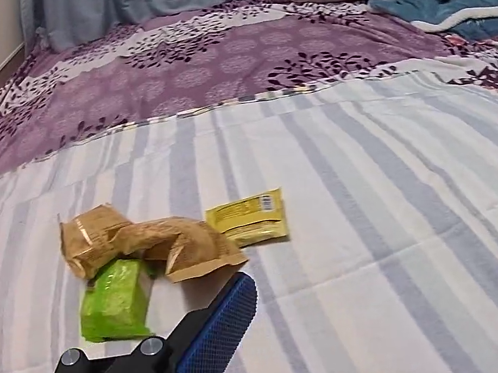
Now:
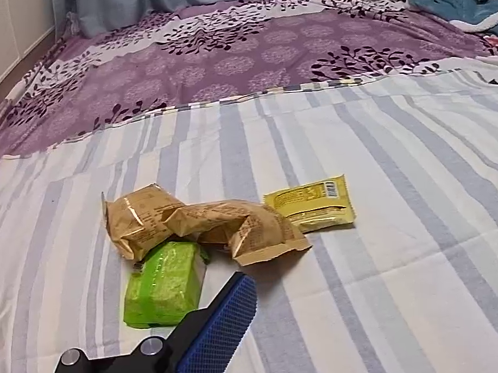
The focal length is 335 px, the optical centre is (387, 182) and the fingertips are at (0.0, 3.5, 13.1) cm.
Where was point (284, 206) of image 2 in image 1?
[222, 221]
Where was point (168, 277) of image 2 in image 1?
[115, 293]
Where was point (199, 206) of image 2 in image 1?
[139, 225]
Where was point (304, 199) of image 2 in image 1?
[240, 214]
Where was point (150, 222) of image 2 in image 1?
[98, 242]
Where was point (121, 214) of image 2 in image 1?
[73, 234]
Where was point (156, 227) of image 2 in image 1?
[104, 246]
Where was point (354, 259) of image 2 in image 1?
[287, 272]
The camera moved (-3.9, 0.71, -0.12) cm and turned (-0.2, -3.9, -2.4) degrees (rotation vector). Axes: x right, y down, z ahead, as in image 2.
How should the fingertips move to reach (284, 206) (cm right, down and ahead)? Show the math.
Same point in image 1: (222, 221)
Lens distortion: too large to triangulate
Estimated depth ≈ 28.2 cm
Right of the camera ≈ -9.0 cm
Down from the camera ≈ 2.1 cm
From the fingertips = (right, down, depth) - fingertips = (-9.0, 2.1, 28.2) - (0.0, 3.5, 13.1) = (-9.0, -1.4, 15.1) cm
Between the fingers? no
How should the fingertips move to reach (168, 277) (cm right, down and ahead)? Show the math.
Same point in image 1: (115, 293)
Lens distortion: too large to triangulate
Estimated depth ≈ 20.0 cm
Right of the camera ≈ -16.1 cm
Down from the camera ≈ 7.0 cm
From the fingertips = (right, down, depth) - fingertips = (-16.1, 7.0, 20.0) - (0.0, 3.5, 13.1) = (-16.1, 3.5, 6.9) cm
Between the fingers? no
